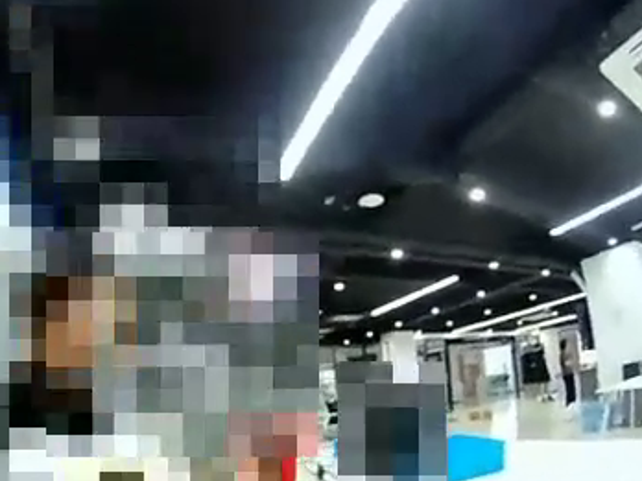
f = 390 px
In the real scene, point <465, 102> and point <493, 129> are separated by 0.50 meters, point to point.
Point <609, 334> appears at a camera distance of 5.25 meters.
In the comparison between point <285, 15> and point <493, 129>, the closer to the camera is point <285, 15>.
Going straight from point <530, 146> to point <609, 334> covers 4.22 meters.
